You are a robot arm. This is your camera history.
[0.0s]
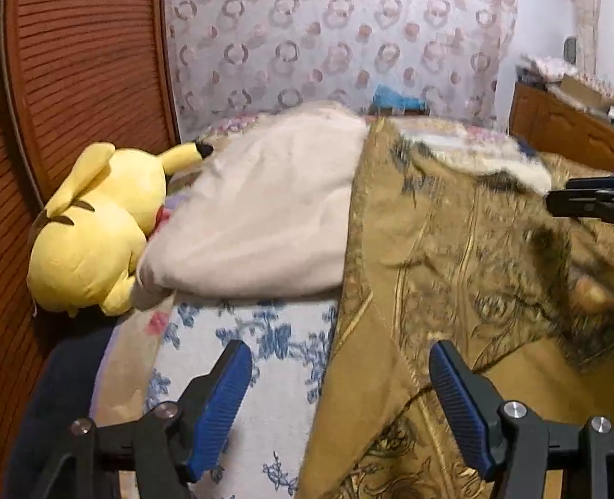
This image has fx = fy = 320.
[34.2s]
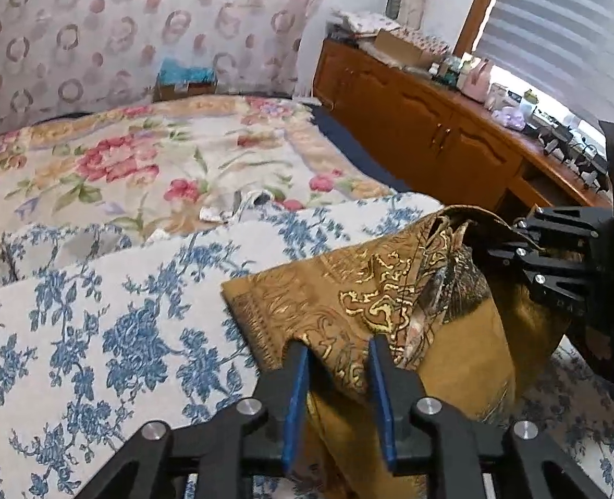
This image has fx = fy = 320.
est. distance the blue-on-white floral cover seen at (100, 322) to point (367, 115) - 1.8 m.
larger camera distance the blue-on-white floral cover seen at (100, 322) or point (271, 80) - Point (271, 80).
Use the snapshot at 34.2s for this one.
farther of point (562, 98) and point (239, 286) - Point (562, 98).
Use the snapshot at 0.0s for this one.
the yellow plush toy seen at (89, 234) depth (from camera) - 0.4 m.
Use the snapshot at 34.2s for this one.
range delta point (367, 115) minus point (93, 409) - 1.5 m.
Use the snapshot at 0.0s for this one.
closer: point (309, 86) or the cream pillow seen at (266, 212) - The cream pillow seen at (266, 212).
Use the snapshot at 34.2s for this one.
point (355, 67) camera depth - 1.7 m.
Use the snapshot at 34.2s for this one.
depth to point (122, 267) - 0.2 m.
